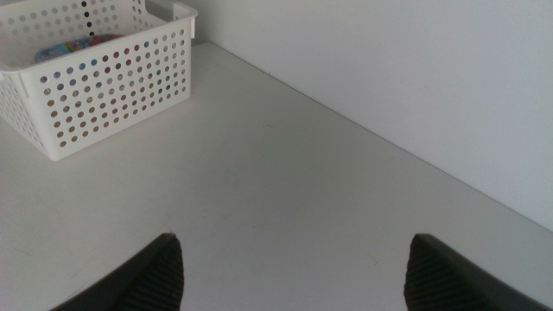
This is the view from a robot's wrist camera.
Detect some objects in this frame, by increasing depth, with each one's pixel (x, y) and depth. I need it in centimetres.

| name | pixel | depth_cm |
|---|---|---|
| white plastic basket | [65, 105] | 48.6 |
| colorful plastic package | [66, 47] | 61.8 |

